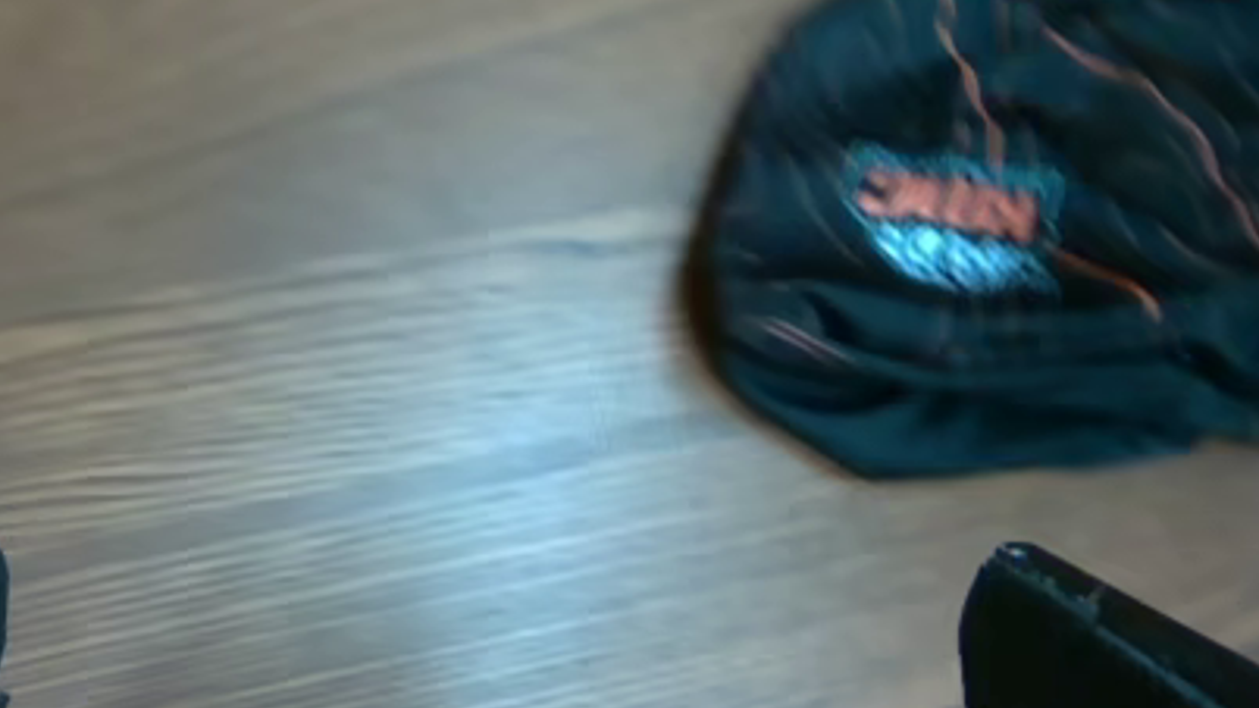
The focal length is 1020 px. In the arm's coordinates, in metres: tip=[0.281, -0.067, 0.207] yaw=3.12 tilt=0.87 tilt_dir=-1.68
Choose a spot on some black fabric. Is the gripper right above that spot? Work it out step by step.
Black fabric: pixel (1097, 211)
Going straight down, the gripper lands at: (412, 632)
Offset right in the picture ≈ 0.227 m
Offset up in the picture ≈ 0.134 m
Picture right, in the arm's axes = (cos(yaw), sin(yaw)) = (cos(3.12), sin(3.12)) = (-1.000, 0.022)
Picture up, in the arm's axes = (-sin(yaw), cos(yaw)) = (-0.022, -1.000)
Move = offset right × picture right + offset up × picture up = 0.227 × (-1.000, 0.022) + 0.134 × (-0.022, -1.000) = (-0.230, -0.129) m
Target = tip + move = (0.281, -0.067) + (-0.230, -0.129) = (0.051, -0.196) m
Distance to move = √((-0.230)² + (-0.129)²) = 0.264 m
Lined up (within 0.02 m)? 0.264 ≥ 0.02, so no
